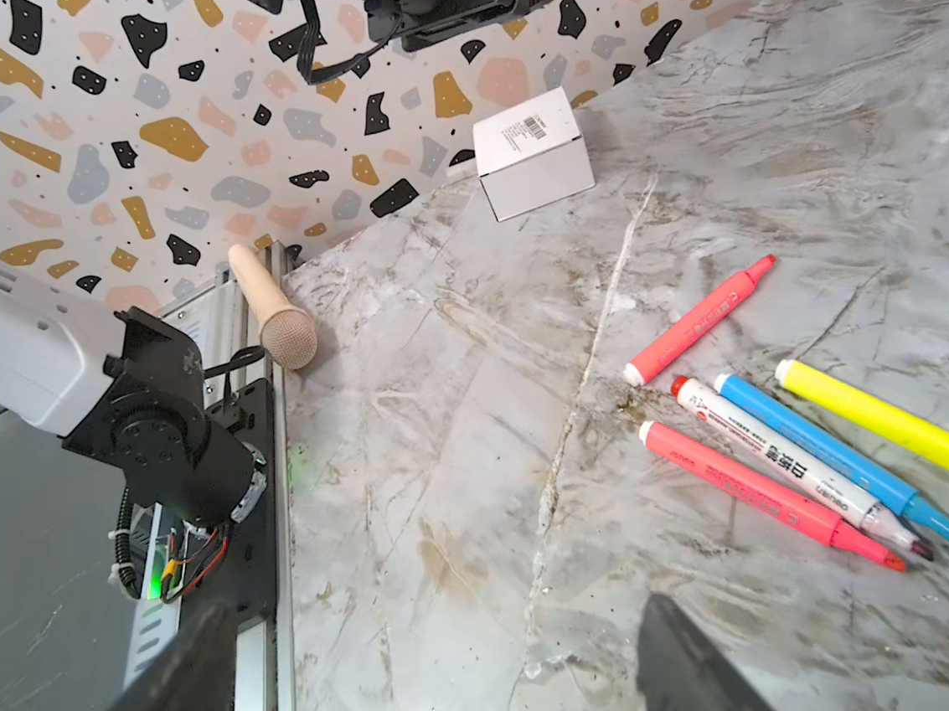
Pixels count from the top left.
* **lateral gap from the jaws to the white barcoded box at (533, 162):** Right 8 centimetres.
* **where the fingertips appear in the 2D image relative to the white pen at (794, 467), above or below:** Below.
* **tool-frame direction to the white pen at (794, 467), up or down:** Down.
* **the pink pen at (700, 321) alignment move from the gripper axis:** Right 16 centimetres and down 8 centimetres.
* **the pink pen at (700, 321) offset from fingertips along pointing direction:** 25 centimetres.
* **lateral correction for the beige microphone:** Left.
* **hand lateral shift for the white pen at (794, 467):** Right 17 centimetres.
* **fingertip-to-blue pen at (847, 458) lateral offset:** Right 19 centimetres.
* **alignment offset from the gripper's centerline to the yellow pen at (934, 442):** Right 23 centimetres and down 8 centimetres.
